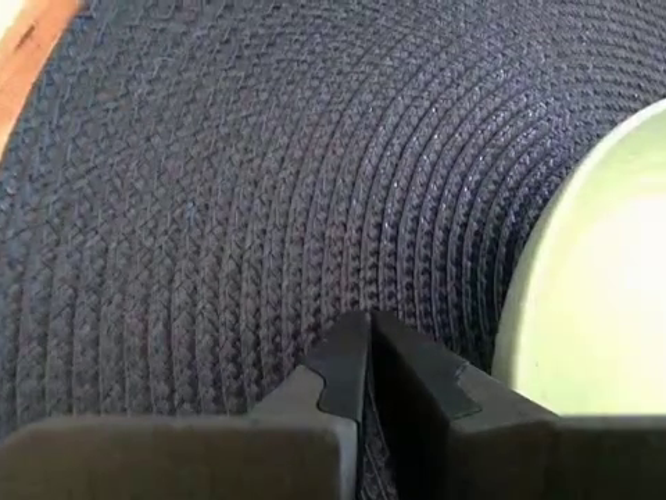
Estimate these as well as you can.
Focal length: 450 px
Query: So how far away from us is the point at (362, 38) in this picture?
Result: 13.8 cm from the camera.
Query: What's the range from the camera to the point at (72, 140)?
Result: Its depth is about 10.8 cm.
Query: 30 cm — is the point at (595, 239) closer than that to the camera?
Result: yep
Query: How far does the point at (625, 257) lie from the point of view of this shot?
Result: Depth: 13.5 cm.
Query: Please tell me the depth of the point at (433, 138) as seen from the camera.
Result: Estimated at 13.5 cm.
